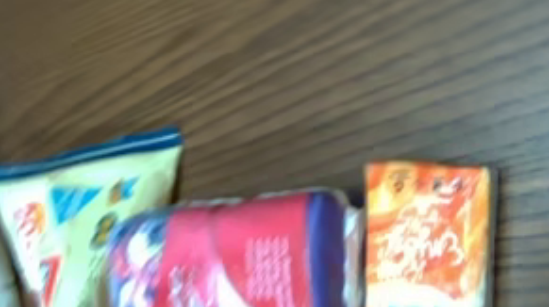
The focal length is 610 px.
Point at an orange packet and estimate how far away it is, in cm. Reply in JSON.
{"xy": [432, 204], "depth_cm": 24.4}
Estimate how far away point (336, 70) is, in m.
0.301
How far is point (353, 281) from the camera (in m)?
0.254
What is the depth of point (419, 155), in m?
0.279
